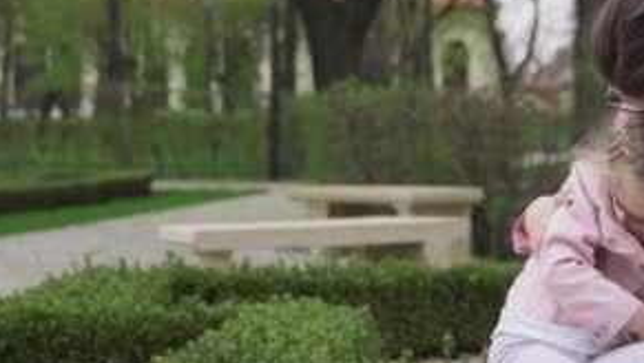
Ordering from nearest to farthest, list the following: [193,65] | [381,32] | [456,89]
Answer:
[456,89] < [381,32] < [193,65]

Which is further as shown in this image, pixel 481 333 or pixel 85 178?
pixel 85 178

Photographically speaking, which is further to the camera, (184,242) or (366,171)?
(366,171)

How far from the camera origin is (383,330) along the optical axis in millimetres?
9804

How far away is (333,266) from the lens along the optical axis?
1004 centimetres

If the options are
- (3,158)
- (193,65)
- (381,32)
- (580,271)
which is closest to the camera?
(580,271)

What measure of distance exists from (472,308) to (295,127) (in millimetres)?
21200

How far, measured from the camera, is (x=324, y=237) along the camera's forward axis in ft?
37.5

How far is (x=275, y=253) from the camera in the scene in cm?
1637

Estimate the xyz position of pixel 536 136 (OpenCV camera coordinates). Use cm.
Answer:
(193, -41, 1583)

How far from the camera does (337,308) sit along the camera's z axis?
7.98 m

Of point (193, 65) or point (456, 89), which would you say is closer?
point (456, 89)

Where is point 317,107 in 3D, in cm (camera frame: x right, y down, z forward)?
(-5, -81, 1932)

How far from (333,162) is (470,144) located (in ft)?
8.15

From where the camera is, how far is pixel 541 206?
3.64 meters

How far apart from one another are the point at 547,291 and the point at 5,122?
3171 cm

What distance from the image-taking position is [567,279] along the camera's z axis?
324 centimetres

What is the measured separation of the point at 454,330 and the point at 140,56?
165ft

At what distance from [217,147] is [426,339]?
24464 mm

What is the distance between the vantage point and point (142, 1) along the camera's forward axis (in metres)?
56.1

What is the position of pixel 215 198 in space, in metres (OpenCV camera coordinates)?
(-1.56, 0.24, 26.23)

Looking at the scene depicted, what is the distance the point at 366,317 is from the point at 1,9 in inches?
1632

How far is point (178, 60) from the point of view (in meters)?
60.0
